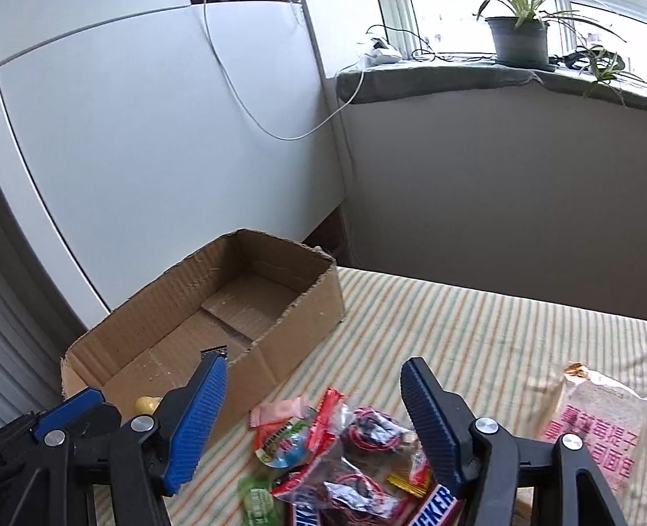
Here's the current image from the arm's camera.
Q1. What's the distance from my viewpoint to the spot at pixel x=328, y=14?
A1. Roughly 61.6 cm from the viewpoint.

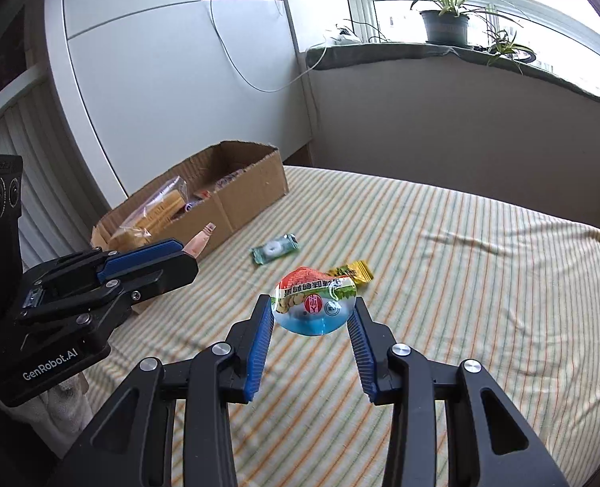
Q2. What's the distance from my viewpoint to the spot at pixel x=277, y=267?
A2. Roughly 23.5 cm from the viewpoint.

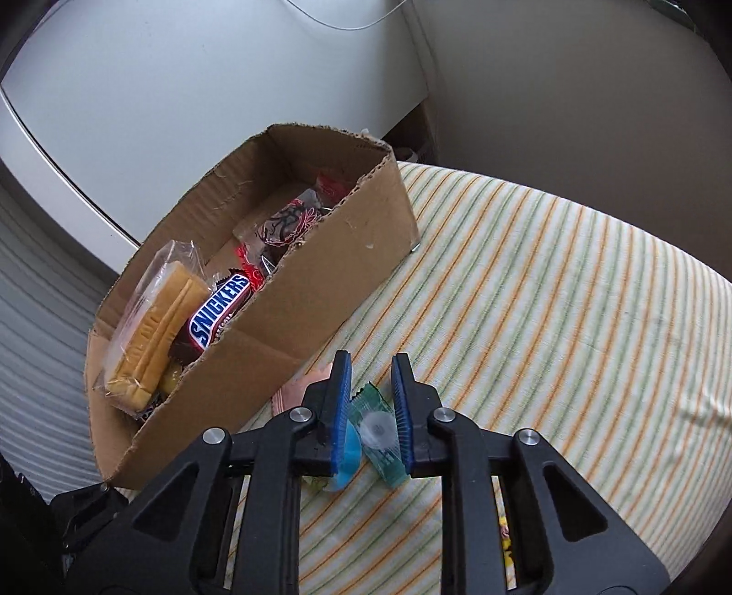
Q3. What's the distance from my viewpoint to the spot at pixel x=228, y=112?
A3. Roughly 26.1 cm from the viewpoint.

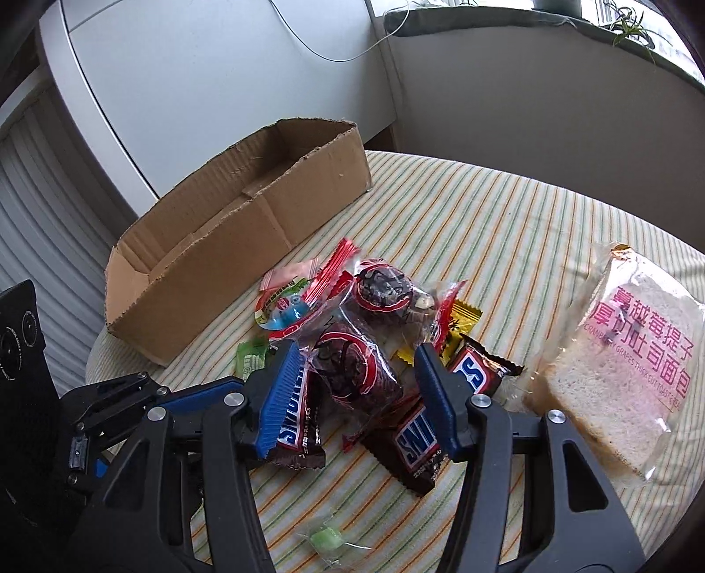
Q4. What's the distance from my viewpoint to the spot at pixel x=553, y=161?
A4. Roughly 45.8 cm from the viewpoint.

